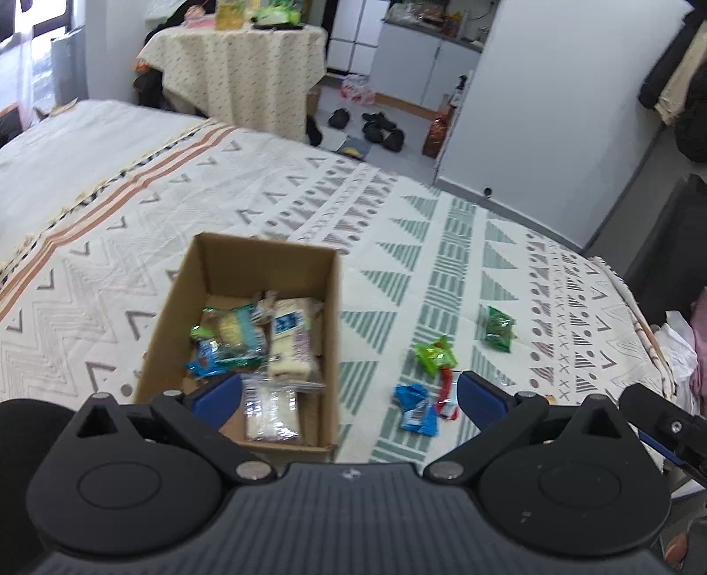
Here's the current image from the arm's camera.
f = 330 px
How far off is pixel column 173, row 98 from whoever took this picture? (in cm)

99.9 cm.

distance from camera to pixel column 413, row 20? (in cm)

183.5 cm.

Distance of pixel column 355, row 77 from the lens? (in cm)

216.8 cm.

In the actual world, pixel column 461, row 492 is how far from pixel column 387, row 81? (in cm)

279.0 cm.

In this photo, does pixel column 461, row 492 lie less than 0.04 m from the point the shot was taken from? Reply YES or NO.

NO.

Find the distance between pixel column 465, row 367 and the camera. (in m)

0.371 m.

